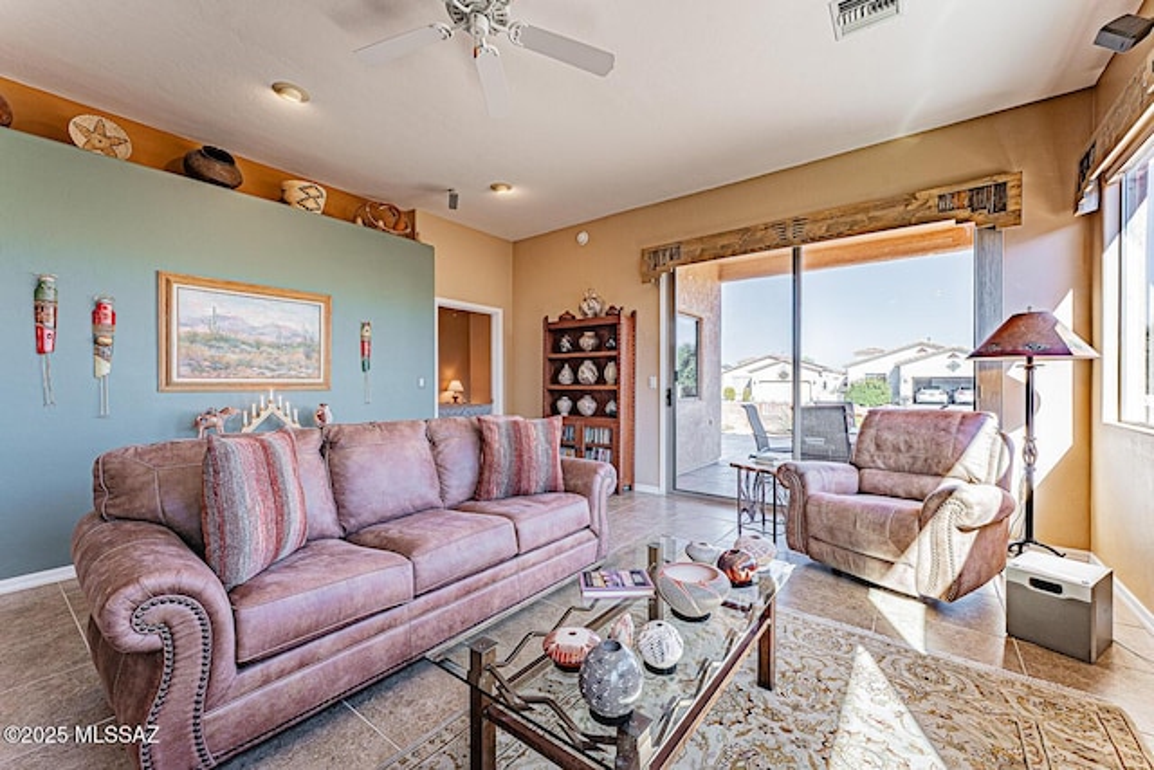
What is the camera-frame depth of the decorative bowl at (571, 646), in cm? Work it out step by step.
Edges: (543, 641), (600, 641)
Real span across the view ≈ 16.0 cm
Span in pixels = 600 - 543 = 57 px
Focal length ≈ 480 px
Distance from the camera = focal length * real span / span in pixels = 480 * 16.0 / 57 = 134.7 cm
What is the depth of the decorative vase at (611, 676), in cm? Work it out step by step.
Edges: (611, 638), (611, 725)
Real span across the view ≈ 20.4 cm
Span in pixels = 725 - 638 = 87 px
Distance from the camera = focal length * real span / span in pixels = 480 * 20.4 / 87 = 112.6 cm
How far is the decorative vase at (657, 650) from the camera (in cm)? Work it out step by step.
Edges: (659, 619), (659, 674)
Real span across the view ≈ 15.1 cm
Span in pixels = 674 - 619 = 55 px
Distance from the camera = focal length * real span / span in pixels = 480 * 15.1 / 55 = 131.8 cm
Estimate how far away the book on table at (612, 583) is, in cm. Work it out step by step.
Edges: (579, 584), (653, 582)
Real span across the view ≈ 27.1 cm
Span in pixels = sqrt((653 - 579)^2 + (584 - 582)^2) = 74 px
Distance from the camera = focal length * real span / span in pixels = 480 * 27.1 / 74 = 175.8 cm
